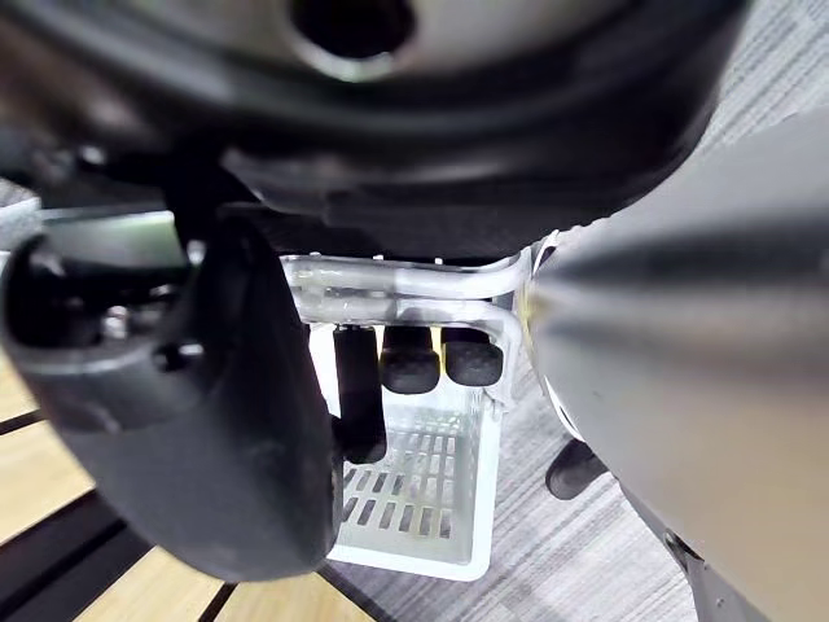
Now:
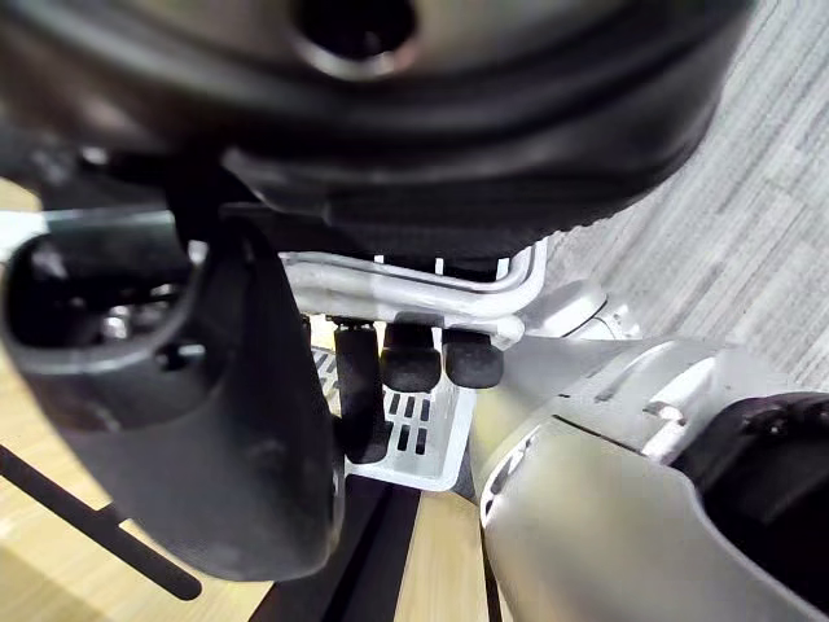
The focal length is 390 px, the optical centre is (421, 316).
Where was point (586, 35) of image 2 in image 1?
on the gripper
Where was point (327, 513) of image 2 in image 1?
on the gripper
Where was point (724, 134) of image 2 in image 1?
hidden
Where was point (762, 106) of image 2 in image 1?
hidden
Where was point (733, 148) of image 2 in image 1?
hidden
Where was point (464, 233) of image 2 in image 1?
on the gripper
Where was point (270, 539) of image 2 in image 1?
on the gripper
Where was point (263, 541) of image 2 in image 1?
on the gripper
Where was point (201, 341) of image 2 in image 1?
on the gripper
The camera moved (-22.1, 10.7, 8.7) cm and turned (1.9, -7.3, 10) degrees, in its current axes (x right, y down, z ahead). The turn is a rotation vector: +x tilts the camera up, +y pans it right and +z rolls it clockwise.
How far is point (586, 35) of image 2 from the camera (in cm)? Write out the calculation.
Same point in image 1: it moves with the camera, so can't triangulate
Depth by eye: about 3.9 cm
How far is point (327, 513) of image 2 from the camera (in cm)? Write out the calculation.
Same point in image 1: it moves with the camera, so can't triangulate
Depth by eye: about 7.5 cm
